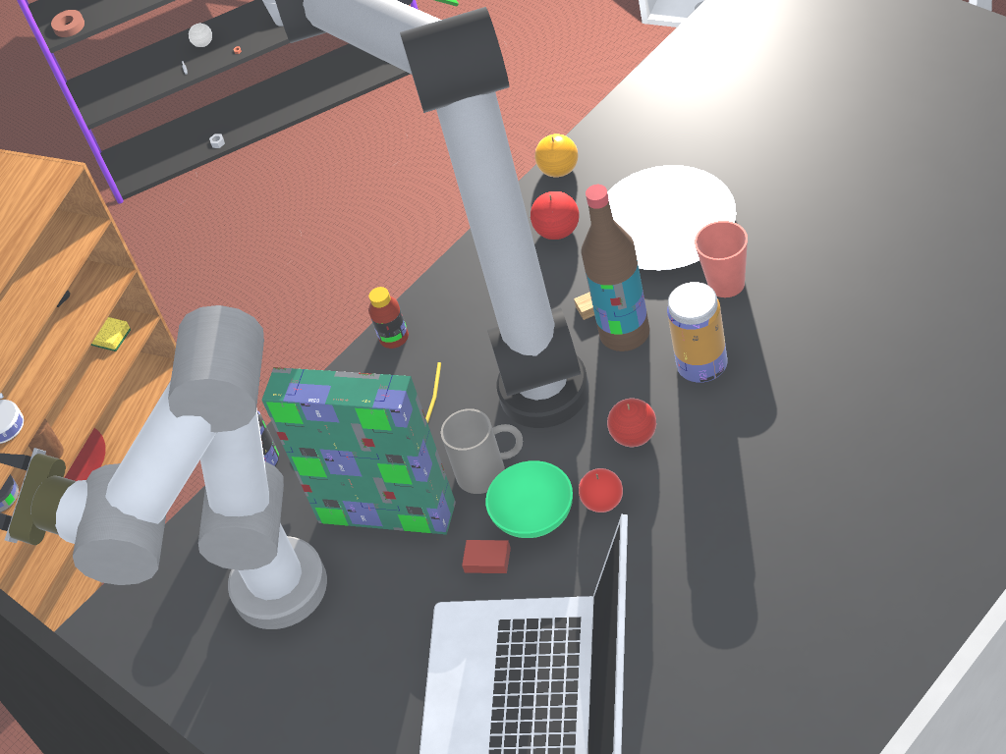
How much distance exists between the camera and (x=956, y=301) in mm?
2646

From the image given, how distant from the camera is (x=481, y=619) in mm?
2444

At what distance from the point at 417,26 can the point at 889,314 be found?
852 millimetres

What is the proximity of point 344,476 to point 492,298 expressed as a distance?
1.038 ft

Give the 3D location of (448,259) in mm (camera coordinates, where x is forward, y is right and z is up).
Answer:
(2880, -86, 185)

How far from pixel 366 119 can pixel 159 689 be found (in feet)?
7.534

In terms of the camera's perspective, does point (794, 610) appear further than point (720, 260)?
No

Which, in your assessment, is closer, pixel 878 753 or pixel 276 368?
pixel 878 753

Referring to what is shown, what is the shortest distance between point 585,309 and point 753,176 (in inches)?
14.58

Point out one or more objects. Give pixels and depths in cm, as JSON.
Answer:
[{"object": "block", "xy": [486, 556], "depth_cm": 249.4}, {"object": "laptop", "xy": [530, 671], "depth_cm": 238.0}]

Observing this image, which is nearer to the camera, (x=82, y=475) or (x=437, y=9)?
(x=82, y=475)

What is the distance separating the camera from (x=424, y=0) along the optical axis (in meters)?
4.756

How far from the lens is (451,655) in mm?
2418

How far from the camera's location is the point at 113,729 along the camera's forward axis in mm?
1898

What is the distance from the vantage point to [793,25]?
3071 millimetres

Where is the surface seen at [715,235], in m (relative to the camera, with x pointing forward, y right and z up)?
(2.708, 0.316, 0.211)

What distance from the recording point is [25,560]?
3652 millimetres

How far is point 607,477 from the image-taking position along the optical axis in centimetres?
249.8
